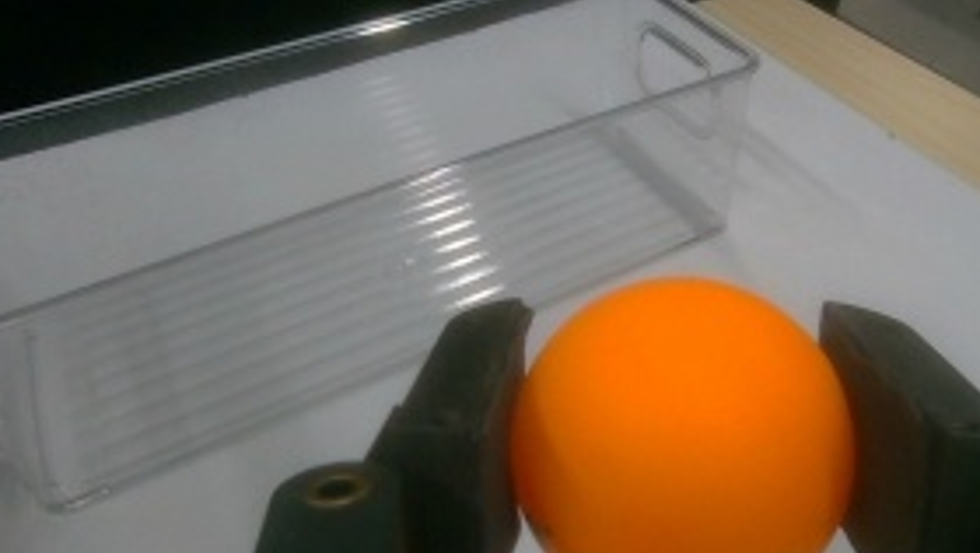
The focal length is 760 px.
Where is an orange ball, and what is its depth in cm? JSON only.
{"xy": [680, 439], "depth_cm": 7.2}
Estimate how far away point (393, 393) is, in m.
0.251
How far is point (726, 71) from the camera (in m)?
0.249
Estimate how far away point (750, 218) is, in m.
0.314
